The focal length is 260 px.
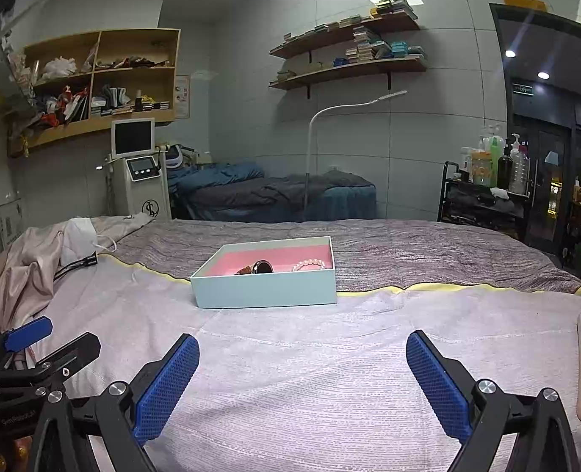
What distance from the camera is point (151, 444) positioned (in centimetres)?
13.8

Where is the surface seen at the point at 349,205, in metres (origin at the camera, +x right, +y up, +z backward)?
(0.286, 0.153, -1.242)

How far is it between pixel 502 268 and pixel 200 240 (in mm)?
702

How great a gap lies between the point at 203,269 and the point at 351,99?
5.410 feet

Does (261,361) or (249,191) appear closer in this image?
(261,361)

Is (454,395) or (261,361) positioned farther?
(261,361)

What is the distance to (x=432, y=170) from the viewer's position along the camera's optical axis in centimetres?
131.9

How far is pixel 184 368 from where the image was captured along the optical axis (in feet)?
0.294

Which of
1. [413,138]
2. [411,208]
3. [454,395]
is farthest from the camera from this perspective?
[411,208]

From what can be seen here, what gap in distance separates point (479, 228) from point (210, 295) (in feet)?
2.099

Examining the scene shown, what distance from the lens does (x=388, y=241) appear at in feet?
1.713

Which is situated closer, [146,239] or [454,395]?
[454,395]

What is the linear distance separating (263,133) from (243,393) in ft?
7.799

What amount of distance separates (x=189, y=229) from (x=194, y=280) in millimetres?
467

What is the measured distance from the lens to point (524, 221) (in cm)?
61.4

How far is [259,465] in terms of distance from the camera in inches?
4.98

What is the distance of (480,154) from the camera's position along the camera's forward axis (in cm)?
69.8

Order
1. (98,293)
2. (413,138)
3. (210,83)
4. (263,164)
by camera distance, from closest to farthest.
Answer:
(98,293)
(413,138)
(263,164)
(210,83)

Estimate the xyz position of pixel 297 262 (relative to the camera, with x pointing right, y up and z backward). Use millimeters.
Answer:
(12, -47, -467)

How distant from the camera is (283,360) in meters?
0.229

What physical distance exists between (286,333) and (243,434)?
0.133 meters

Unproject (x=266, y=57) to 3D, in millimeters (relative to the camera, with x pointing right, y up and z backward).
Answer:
(-243, 1708, -2049)

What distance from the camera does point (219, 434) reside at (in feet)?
0.496
